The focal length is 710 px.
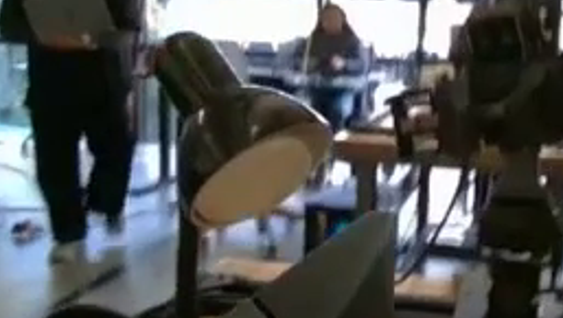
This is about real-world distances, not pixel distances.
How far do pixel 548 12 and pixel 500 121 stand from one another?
13.8cm

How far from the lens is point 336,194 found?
3.053 meters

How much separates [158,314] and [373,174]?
144.4 cm

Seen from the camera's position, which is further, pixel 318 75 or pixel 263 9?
pixel 263 9

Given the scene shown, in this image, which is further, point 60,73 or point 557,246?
point 60,73

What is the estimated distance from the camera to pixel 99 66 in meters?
3.455

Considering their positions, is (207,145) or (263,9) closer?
(207,145)

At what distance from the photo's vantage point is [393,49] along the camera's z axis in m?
4.777

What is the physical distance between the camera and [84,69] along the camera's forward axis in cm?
345.5

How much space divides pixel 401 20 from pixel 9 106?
9.196ft

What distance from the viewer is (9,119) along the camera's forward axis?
214.00 inches

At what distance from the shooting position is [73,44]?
11.135ft

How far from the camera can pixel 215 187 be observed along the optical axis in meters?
0.548

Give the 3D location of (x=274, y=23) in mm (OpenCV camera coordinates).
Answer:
(-30, -954, 5063)

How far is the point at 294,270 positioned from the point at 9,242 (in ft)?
13.883

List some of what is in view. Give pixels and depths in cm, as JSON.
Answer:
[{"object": "person", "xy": [69, 69], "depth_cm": 345.9}]

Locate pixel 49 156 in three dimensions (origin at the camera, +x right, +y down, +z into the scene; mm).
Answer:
(-1051, -17, 3613)

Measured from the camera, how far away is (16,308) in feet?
10.559
